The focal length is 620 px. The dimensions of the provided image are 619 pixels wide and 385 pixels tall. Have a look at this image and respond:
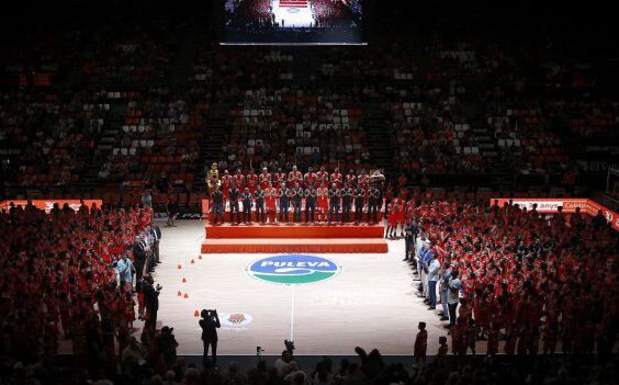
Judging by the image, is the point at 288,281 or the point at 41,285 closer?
the point at 41,285

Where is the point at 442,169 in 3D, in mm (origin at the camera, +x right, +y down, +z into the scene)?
(5371, -926, 25235)

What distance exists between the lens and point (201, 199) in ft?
79.6

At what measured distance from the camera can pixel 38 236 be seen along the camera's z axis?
54.6 ft

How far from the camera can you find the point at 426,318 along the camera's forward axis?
14.7m

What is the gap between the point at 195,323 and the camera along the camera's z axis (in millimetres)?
14284

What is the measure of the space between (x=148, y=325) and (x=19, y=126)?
19373 mm

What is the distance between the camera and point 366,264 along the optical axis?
60.9 feet

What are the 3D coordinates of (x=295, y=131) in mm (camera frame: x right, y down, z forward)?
(-606, -2700, 27370)

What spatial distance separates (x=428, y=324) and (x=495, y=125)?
636 inches

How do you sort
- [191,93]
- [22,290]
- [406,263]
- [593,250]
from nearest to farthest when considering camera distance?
1. [22,290]
2. [593,250]
3. [406,263]
4. [191,93]

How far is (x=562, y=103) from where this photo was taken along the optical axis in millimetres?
29123

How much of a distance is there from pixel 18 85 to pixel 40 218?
15376 mm

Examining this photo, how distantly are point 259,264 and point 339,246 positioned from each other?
2730mm

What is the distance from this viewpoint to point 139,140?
27.2 meters

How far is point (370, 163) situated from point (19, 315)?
56.0 ft

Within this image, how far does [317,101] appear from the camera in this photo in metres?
29.2

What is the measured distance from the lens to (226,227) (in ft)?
65.6

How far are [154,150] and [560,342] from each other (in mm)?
18636

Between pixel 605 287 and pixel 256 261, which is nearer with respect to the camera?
pixel 605 287

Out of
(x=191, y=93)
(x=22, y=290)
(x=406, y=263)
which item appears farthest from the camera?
(x=191, y=93)

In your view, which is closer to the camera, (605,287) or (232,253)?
(605,287)

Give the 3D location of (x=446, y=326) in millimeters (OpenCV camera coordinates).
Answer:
(3121, 3060, 14228)
